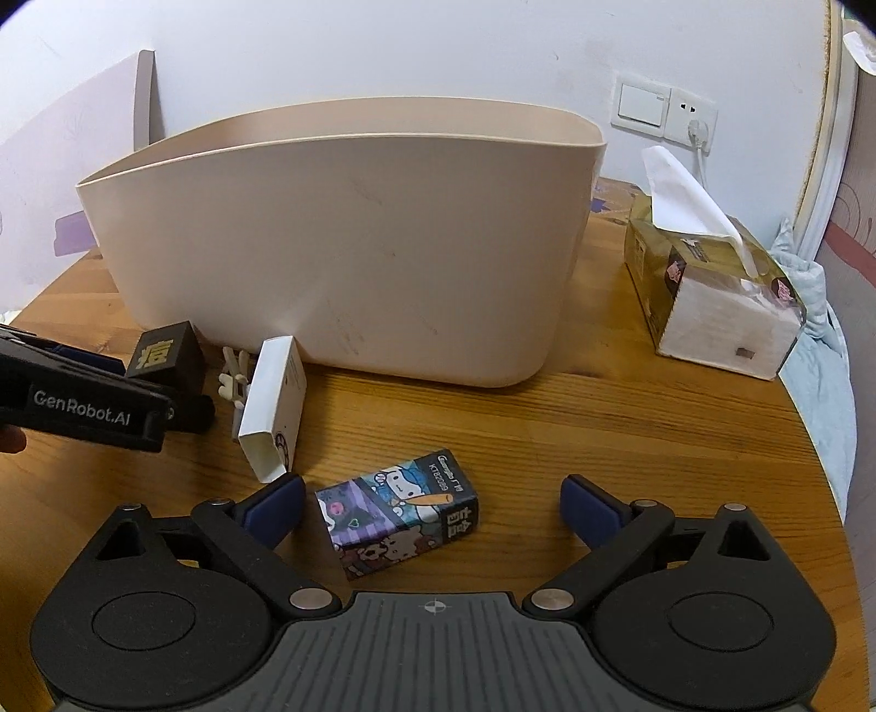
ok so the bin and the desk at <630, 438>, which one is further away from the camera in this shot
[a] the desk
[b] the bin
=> [a] the desk
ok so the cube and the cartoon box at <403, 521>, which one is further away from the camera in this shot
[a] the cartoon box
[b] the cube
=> [b] the cube
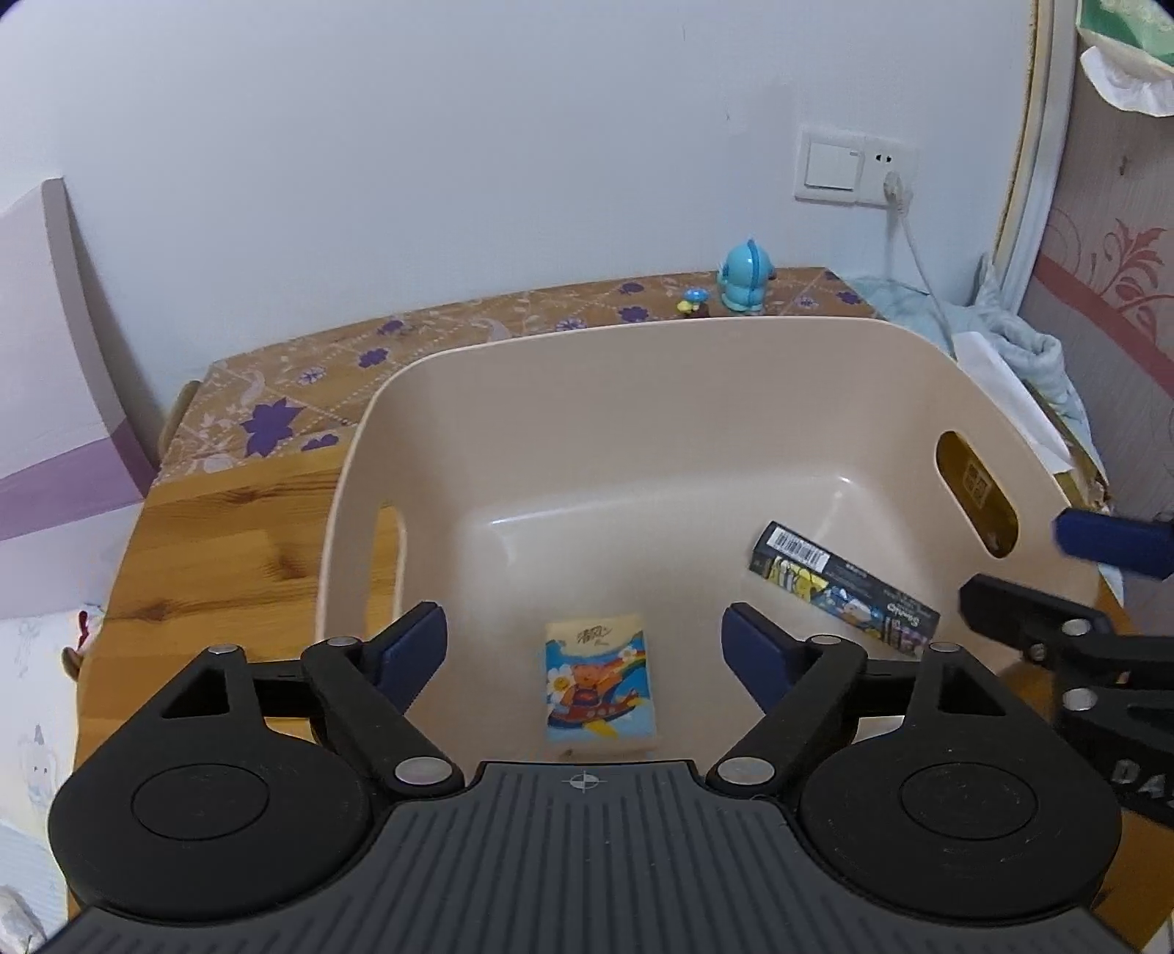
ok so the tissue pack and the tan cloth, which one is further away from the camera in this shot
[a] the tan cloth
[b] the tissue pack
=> [a] the tan cloth
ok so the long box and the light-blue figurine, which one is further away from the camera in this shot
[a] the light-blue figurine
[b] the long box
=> [a] the light-blue figurine
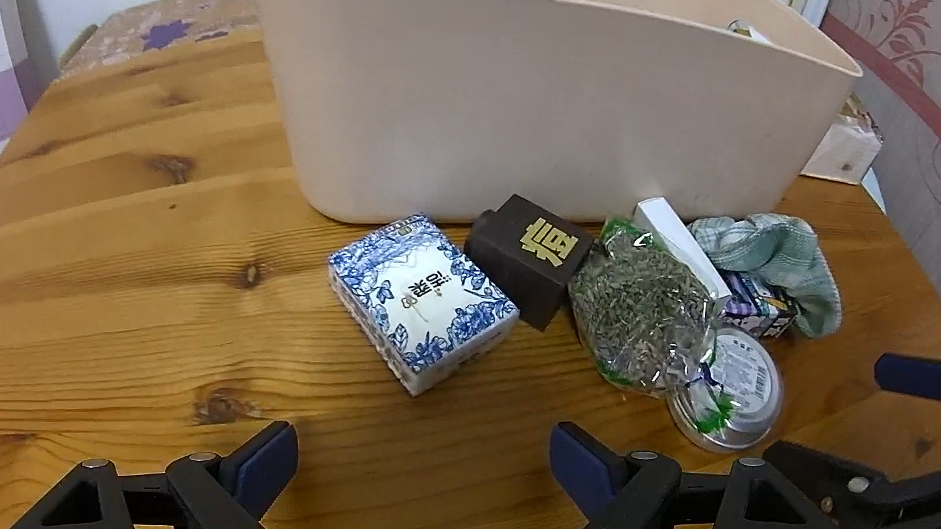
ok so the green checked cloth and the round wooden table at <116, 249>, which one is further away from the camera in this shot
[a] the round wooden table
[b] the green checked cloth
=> [a] the round wooden table
